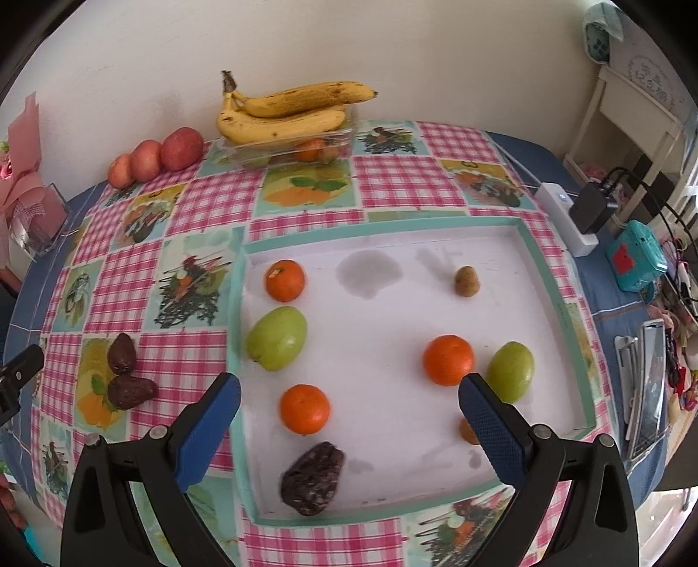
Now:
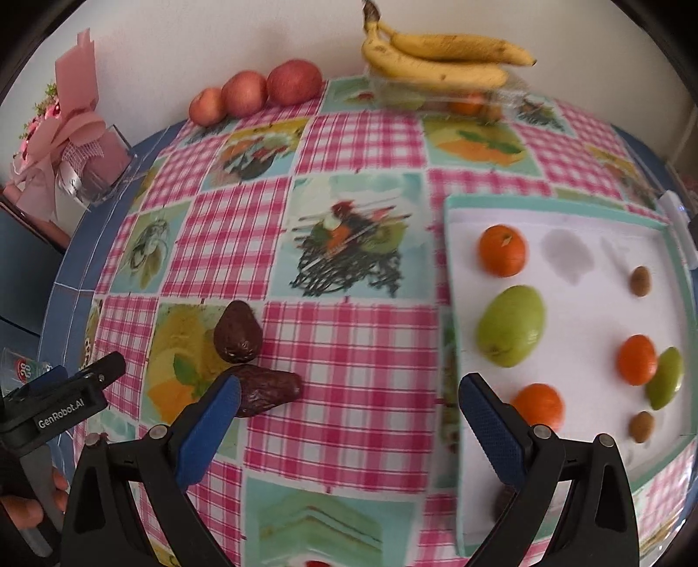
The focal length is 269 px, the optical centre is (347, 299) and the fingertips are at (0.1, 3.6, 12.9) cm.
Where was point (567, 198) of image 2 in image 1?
[380, 220]
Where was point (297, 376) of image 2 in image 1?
[152, 382]
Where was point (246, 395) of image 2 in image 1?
[120, 392]
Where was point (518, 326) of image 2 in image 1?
[265, 339]
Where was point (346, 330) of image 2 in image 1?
[181, 350]
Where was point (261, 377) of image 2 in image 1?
[129, 381]
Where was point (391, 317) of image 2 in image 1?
[207, 339]
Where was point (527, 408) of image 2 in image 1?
[286, 405]
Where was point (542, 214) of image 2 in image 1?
[340, 241]
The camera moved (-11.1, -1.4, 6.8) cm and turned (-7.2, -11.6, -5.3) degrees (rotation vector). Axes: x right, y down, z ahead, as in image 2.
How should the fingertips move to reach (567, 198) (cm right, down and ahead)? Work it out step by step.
Same point in image 1: (380, 220)
Lens distortion: too large to triangulate
Depth by eye: about 17.5 cm
Right of the camera: about 20.6 cm
Down from the camera: about -9.5 cm
From the fingertips = (right, down, depth) - fingertips = (20.6, -9.5, 17.5) - (0.1, 3.6, 12.9) = (20.5, -13.1, 4.6) cm
If I closed now, would that point be between the fingertips? no
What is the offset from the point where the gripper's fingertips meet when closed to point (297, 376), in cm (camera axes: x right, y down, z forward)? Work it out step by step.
Same point in image 1: (152, 382)
Lens distortion: too large to triangulate
Depth by eye: about 15.9 cm
Right of the camera: about -3.1 cm
Down from the camera: about 4.8 cm
From the fingertips = (right, down, depth) - fingertips = (-3.1, 4.8, 15.9) - (0.1, 3.6, 12.9) = (-3.2, 1.2, 3.0) cm
If I closed now, would that point be between the fingertips? no
